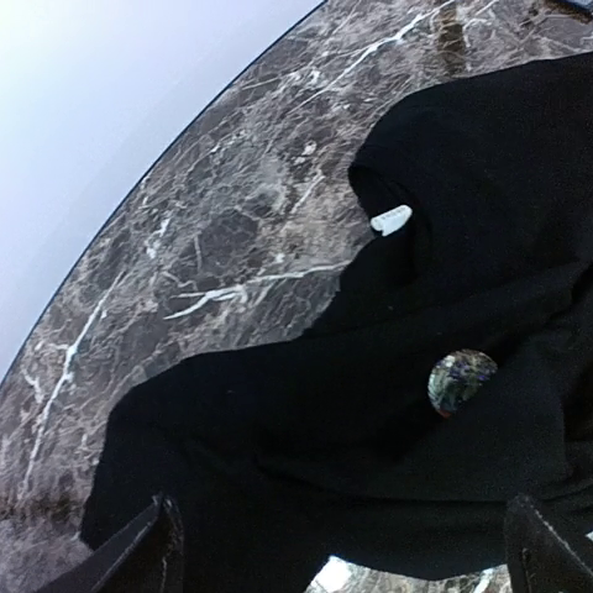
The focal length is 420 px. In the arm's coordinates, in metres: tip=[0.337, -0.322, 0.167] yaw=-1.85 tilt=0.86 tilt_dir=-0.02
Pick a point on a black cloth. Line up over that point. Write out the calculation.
Black cloth: at (303, 450)
Spot straight below the gripper: (411, 493)
Gap right in the image: about -0.068 m
Gap up in the image: about 0.026 m
Image right, in the arm's axes = (cos(yaw), sin(yaw)) = (cos(-1.85), sin(-1.85)) = (-0.276, -0.961)
Image up, in the arm's axes = (-sin(yaw), cos(yaw)) = (0.961, -0.276)
Move = gap right * image right + gap up * image up = -0.068 * (-0.276, -0.961) + 0.026 * (0.961, -0.276) = (0.044, 0.058) m
New position = tip + move = (0.337, -0.322) + (0.044, 0.058) = (0.381, -0.264) m
Length of the move = sqrt(0.044^2 + 0.058^2) = 0.073 m
Lined up to begin with (within 0.02 m)? 0.073 >= 0.02, so no
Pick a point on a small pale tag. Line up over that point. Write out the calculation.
Small pale tag: at (393, 219)
Spot straight below the gripper: (411, 493)
Gap right in the image: about -0.004 m
Gap up in the image: about 0.176 m
Image right, in the arm's axes = (cos(yaw), sin(yaw)) = (cos(-1.85), sin(-1.85)) = (-0.276, -0.961)
Image up, in the arm's axes = (-sin(yaw), cos(yaw)) = (0.961, -0.276)
Move = gap right * image right + gap up * image up = -0.004 * (-0.276, -0.961) + 0.176 * (0.961, -0.276) = (0.170, -0.045) m
New position = tip + move = (0.337, -0.322) + (0.170, -0.045) = (0.507, -0.367) m
Length of the move = sqrt(0.170^2 + (-0.045)^2) = 0.176 m
Lined up to begin with (within 0.02 m)? 0.176 >= 0.02, so no
